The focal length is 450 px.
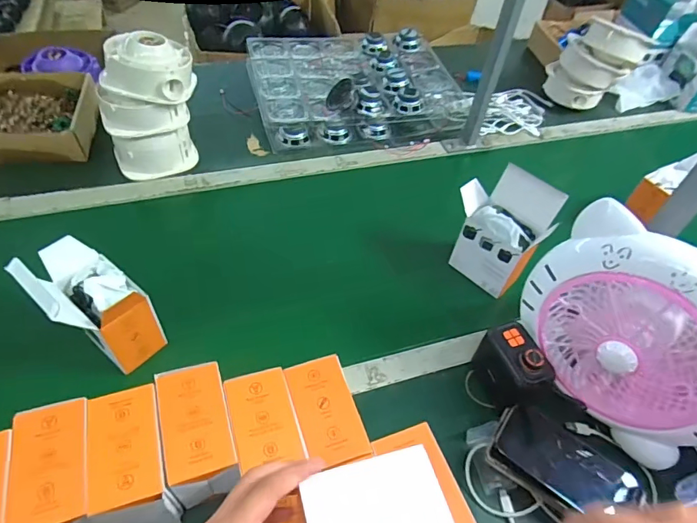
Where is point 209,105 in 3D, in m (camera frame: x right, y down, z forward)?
(-0.290, -0.326, 0.948)

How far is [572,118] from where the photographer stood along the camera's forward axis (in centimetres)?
108.0

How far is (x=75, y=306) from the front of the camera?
0.523 metres

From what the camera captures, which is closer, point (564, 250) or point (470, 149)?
point (564, 250)

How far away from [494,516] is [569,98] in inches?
36.19

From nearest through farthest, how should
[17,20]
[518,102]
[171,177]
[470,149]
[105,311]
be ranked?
[105,311], [171,177], [470,149], [518,102], [17,20]

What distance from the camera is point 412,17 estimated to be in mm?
1994

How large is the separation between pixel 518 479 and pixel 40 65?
1106 millimetres

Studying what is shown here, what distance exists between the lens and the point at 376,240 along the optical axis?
3.246 ft

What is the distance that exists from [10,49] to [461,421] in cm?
176.9

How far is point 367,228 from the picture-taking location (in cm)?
98.5

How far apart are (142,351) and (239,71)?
73.2cm

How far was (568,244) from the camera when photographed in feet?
1.709

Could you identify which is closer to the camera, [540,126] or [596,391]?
[596,391]

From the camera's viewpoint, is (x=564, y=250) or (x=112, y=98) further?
(x=112, y=98)

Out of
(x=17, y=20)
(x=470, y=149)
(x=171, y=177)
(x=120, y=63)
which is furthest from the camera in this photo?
(x=17, y=20)

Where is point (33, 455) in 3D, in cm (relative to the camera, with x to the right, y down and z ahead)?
(-28.5, 17.6, 41.2)

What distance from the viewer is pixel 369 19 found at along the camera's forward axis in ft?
6.348

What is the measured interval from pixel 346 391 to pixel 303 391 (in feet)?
0.150

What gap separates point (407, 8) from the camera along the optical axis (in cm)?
197.5

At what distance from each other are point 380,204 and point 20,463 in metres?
0.745

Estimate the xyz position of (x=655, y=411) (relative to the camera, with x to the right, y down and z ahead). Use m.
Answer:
(0.347, 0.170, 0.513)

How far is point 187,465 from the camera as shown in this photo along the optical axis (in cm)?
43.0
